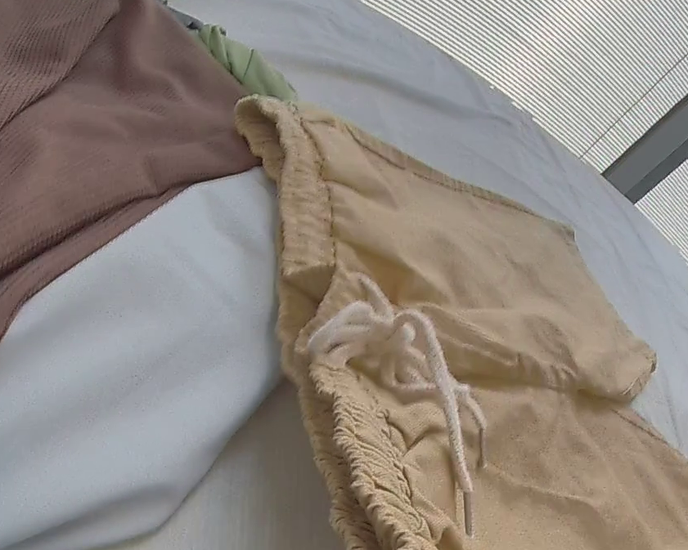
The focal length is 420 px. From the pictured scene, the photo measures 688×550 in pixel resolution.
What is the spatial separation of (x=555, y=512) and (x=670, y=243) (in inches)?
61.07

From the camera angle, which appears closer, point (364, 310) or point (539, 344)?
point (364, 310)

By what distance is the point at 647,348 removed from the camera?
435 mm

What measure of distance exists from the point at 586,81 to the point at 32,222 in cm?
148.9

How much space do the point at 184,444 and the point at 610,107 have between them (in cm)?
156.6

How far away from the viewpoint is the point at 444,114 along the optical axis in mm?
619

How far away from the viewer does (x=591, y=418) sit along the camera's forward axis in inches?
11.88

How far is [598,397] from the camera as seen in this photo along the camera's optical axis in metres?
0.320

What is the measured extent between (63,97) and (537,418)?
1.065ft

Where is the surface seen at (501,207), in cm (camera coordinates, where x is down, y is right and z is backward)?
(-8.2, 17.4, -47.5)

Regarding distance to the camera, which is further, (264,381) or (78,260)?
(264,381)

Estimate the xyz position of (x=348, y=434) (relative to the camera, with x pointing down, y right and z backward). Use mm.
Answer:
(43, 1, -112)

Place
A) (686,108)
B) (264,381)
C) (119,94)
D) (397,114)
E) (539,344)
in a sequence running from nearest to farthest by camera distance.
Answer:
1. (264,381)
2. (119,94)
3. (539,344)
4. (397,114)
5. (686,108)

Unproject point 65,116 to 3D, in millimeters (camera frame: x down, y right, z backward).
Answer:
(-83, -133, -193)

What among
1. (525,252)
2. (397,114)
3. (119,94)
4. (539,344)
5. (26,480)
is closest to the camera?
(26,480)

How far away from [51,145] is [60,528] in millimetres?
155

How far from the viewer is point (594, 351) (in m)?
0.337

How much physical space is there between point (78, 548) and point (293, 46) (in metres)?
0.532

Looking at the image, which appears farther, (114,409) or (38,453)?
(114,409)

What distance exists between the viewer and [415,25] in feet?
3.809

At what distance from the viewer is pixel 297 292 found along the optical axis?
20.1cm

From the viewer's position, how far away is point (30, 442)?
112 millimetres

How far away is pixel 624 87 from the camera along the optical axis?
3.934 ft
